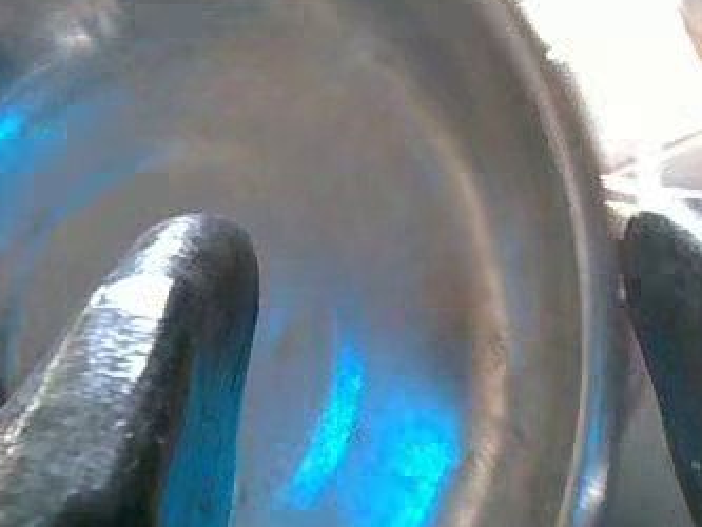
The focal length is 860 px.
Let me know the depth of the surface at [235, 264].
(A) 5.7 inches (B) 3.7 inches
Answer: (B) 3.7 inches
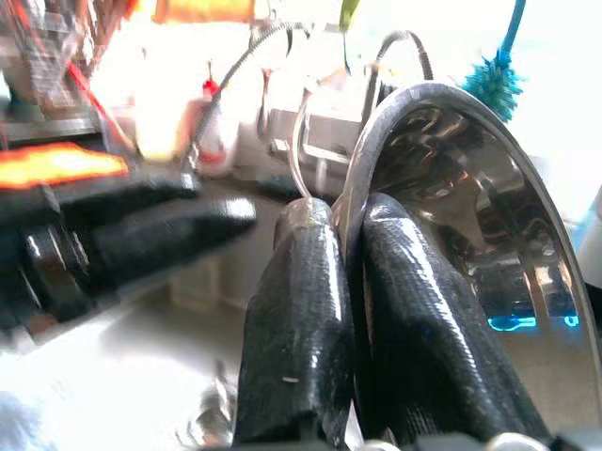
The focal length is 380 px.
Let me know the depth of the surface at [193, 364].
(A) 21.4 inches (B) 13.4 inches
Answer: (A) 21.4 inches
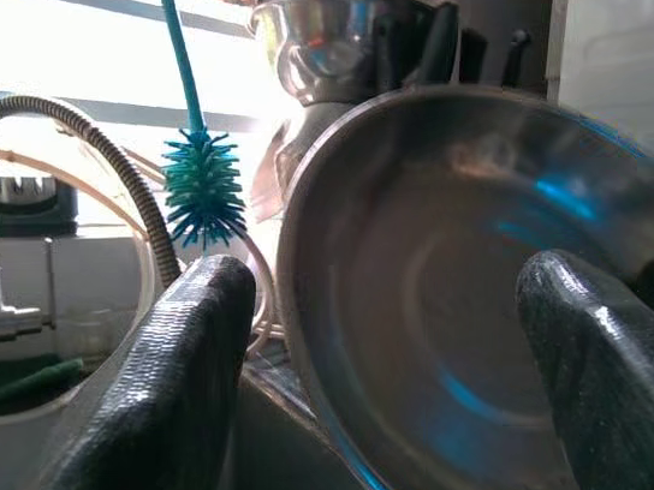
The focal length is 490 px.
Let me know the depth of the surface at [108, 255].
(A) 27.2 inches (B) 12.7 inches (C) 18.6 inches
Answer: (C) 18.6 inches
